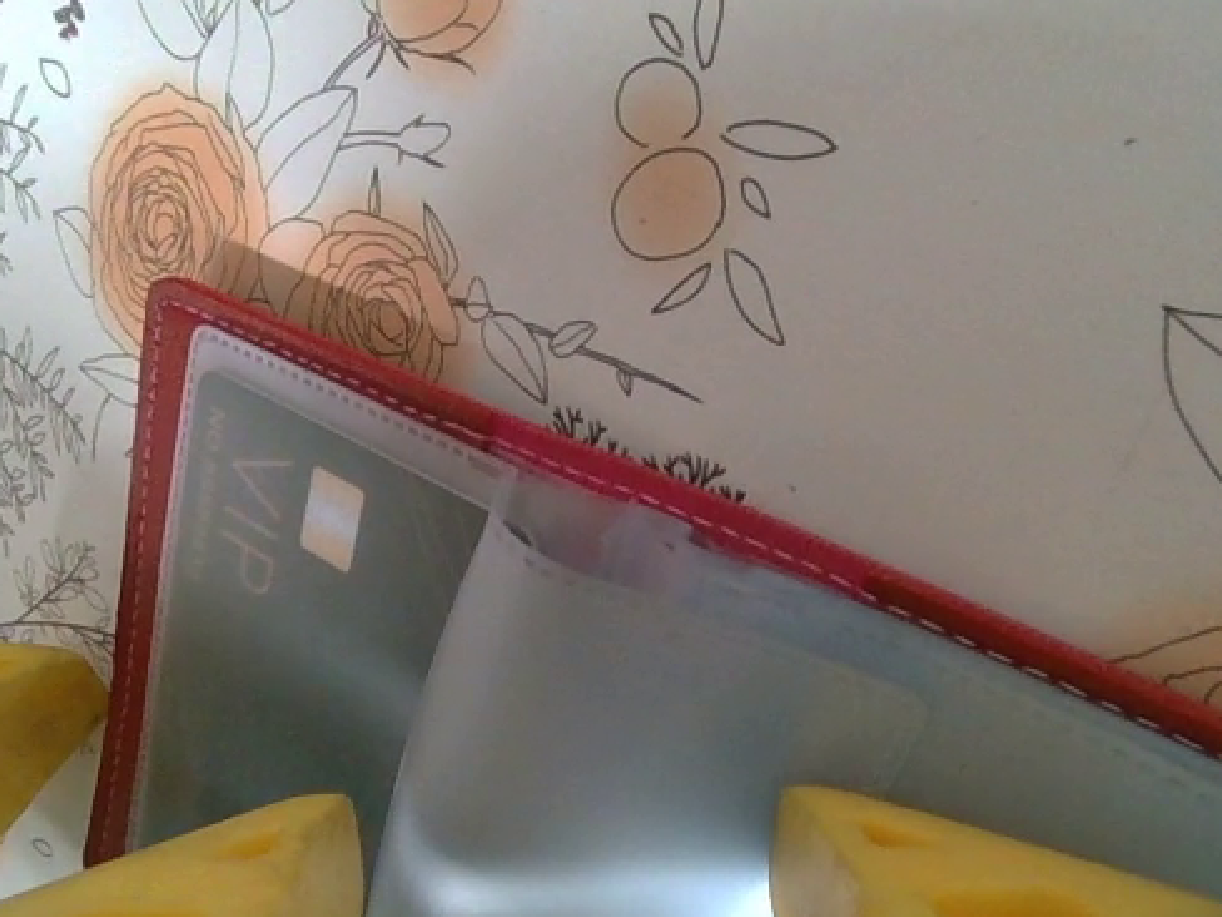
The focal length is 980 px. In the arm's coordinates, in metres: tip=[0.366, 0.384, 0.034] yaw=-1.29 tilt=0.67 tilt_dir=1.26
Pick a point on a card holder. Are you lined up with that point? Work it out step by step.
Card holder: pixel (133, 607)
Where the gripper would land if lowered straight down: (595, 815)
Error right in the image: about -0.087 m
Error up in the image: about 0.009 m
Image right, in the arm's axes = (cos(yaw), sin(yaw)) = (cos(-1.29), sin(-1.29)) = (0.277, -0.961)
Image up, in the arm's axes = (-sin(yaw), cos(yaw)) = (0.961, 0.277)
Move = error right * image right + error up * image up = -0.087 * (0.277, -0.961) + 0.009 * (0.961, 0.277) = (-0.015, 0.086) m
Goal = tip + move = (0.366, 0.384) + (-0.015, 0.086) = (0.351, 0.470) m
Distance to move = sqrt((-0.015)^2 + 0.086^2) = 0.087 m
Lined up (within 0.02 m)? 0.087 >= 0.02, so no
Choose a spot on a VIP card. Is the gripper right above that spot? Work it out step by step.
VIP card: pixel (286, 590)
Where the gripper would land if lowered straight down: (595, 815)
Error right in the image: about -0.050 m
Error up in the image: about 0.017 m
Image right, in the arm's axes = (cos(yaw), sin(yaw)) = (cos(-1.29), sin(-1.29)) = (0.277, -0.961)
Image up, in the arm's axes = (-sin(yaw), cos(yaw)) = (0.961, 0.277)
Move = error right * image right + error up * image up = -0.050 * (0.277, -0.961) + 0.017 * (0.961, 0.277) = (0.002, 0.053) m
Goal = tip + move = (0.366, 0.384) + (0.002, 0.053) = (0.368, 0.437) m
Distance to move = sqrt(0.002^2 + 0.053^2) = 0.053 m
Lined up (within 0.02 m)? 0.053 >= 0.02, so no
